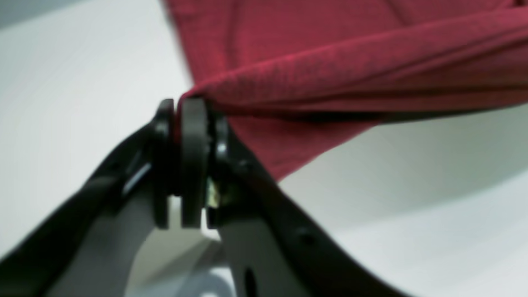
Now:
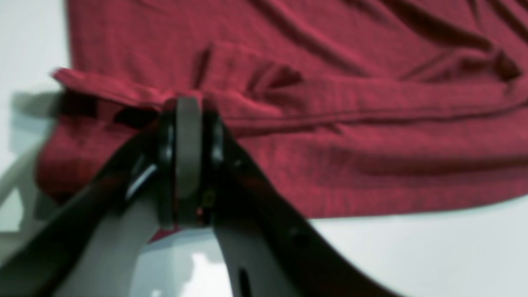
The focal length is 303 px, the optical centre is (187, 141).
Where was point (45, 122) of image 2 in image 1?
hidden
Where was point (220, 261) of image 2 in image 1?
[354, 204]
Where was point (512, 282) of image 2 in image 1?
out of view
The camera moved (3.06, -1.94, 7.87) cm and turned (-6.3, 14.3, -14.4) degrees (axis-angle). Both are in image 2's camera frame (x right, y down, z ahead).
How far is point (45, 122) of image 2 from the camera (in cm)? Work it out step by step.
Same point in image 1: hidden, so can't triangulate
Estimated depth: about 15.5 cm
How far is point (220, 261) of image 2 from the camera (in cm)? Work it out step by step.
Same point in image 1: (354, 204)
Lens distortion: small
Without the rotation = (354, 204) rotated by (6.3, -14.3, 14.4) degrees = (250, 192)
Disparity in y = 192 - 261 = -69 px
Pixels from centre = 192 - 141 = 51 px
Depth = (focal length * move down - pixels from centre * move ahead) / disparity = (303 * (-1.94) - 51 * 7.87) / (-69) = (-587.82 - 401.37) / (-69) = -989.19 / (-69) = 14.3 cm
